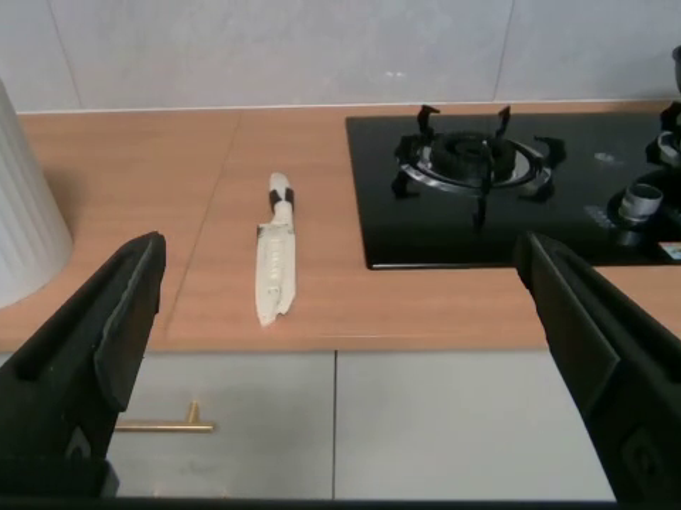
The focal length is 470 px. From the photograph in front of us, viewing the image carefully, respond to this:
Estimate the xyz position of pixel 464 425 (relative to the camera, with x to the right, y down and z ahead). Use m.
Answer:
(0.153, 0.214, 0.588)

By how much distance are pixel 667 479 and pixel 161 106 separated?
0.953 meters

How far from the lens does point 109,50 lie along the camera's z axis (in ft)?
2.637

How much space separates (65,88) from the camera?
84.5 cm

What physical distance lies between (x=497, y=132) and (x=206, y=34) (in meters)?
0.523

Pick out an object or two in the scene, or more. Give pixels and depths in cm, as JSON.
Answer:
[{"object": "knife", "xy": [277, 265], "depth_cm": 46.0}]

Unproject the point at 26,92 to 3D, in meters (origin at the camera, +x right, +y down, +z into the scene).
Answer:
(-0.608, -0.315, 0.844)

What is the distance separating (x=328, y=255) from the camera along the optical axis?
19.32 inches

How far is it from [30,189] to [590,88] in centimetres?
95.6

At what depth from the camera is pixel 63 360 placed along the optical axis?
0.256 feet

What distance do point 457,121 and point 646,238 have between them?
343 mm

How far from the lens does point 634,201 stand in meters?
0.560

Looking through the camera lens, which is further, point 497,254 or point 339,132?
point 339,132

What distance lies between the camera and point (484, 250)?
0.503 meters

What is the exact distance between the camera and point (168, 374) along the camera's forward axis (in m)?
0.477

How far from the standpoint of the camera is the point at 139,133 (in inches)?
28.29

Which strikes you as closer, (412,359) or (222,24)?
(412,359)

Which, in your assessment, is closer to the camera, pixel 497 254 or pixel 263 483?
pixel 497 254
